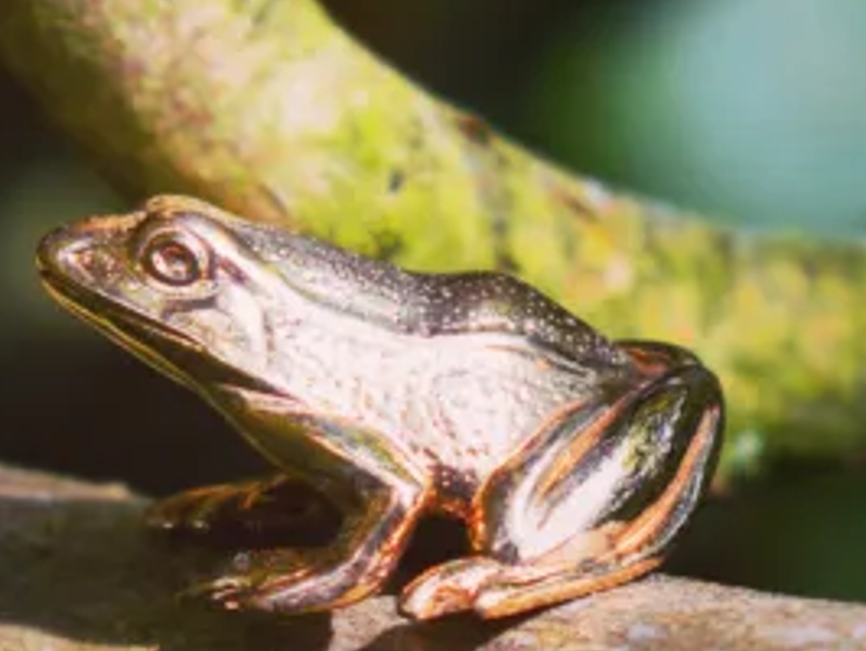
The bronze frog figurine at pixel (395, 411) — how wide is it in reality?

15 millimetres.

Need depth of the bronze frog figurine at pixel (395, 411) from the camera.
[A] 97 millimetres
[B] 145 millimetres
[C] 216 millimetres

[B]

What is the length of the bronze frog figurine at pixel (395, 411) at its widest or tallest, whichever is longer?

30 millimetres.

